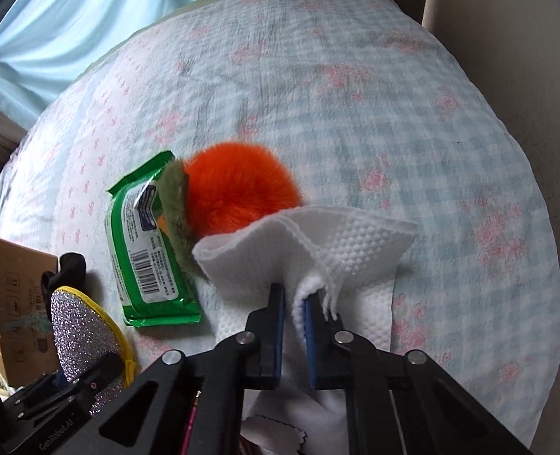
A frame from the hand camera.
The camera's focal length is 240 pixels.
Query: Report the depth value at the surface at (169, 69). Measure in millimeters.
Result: 223mm
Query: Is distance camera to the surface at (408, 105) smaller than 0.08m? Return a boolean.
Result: false
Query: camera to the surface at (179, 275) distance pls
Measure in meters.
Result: 0.126m
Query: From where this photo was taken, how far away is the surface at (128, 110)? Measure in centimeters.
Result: 22.1cm
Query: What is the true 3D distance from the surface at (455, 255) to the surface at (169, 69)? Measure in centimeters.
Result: 33.7cm
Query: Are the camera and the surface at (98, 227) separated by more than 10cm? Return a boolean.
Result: true
